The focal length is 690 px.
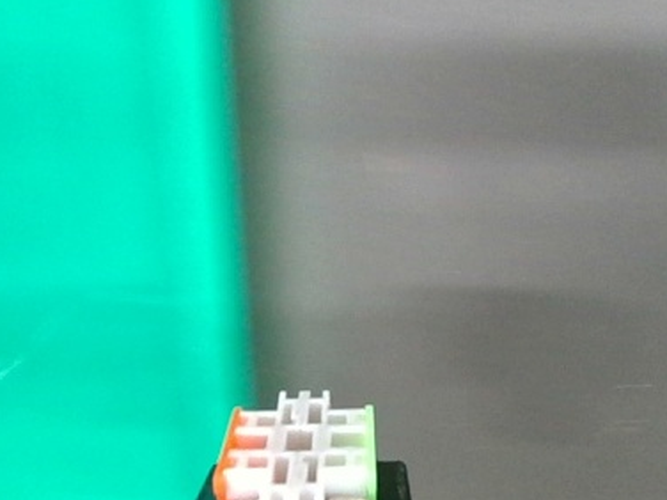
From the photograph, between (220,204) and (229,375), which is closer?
(220,204)

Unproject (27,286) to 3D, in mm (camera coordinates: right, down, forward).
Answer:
(-118, 14, 267)

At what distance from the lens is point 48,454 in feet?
0.997

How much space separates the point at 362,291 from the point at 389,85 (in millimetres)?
76

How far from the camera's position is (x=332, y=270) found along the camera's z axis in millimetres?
252

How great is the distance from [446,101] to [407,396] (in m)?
0.118

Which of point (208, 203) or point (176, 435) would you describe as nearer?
point (208, 203)

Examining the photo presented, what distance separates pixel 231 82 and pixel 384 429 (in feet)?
0.493

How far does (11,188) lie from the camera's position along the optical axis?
0.250 m

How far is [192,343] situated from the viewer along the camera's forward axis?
0.884 feet

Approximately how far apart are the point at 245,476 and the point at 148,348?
0.155 m

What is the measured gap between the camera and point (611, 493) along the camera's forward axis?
286mm

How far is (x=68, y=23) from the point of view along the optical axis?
22.3 centimetres

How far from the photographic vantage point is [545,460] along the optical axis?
11.06 inches

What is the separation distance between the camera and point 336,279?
9.99 inches

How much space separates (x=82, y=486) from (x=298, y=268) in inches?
6.04

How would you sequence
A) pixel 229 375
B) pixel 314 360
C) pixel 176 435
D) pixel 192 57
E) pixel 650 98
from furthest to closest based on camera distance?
pixel 176 435
pixel 314 360
pixel 229 375
pixel 650 98
pixel 192 57

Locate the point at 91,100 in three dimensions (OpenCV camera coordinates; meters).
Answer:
(-0.081, -0.050, 0.233)

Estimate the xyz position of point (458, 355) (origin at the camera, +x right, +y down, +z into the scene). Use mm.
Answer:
(48, 41, 263)

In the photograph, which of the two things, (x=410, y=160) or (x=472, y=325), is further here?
(x=472, y=325)

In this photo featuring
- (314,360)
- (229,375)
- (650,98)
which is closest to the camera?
(650,98)

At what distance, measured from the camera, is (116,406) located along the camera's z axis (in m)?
0.288

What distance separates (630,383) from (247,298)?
5.97 inches
